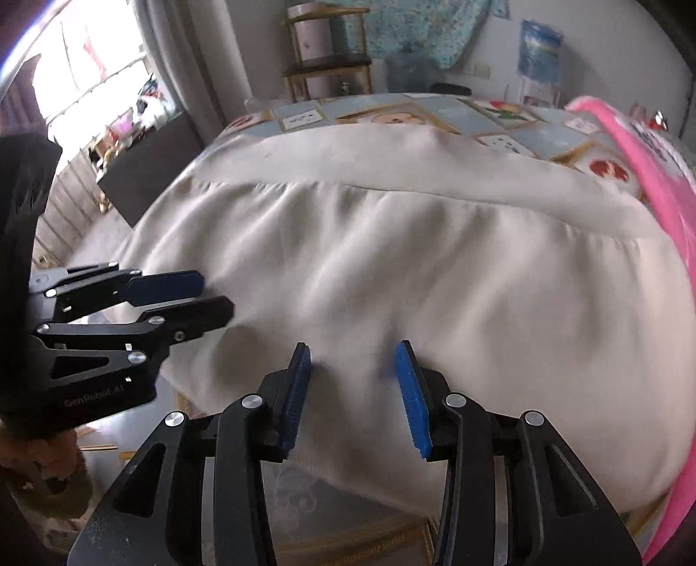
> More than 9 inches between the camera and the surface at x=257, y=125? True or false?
True.
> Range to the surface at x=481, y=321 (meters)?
Approximately 0.114 meters.
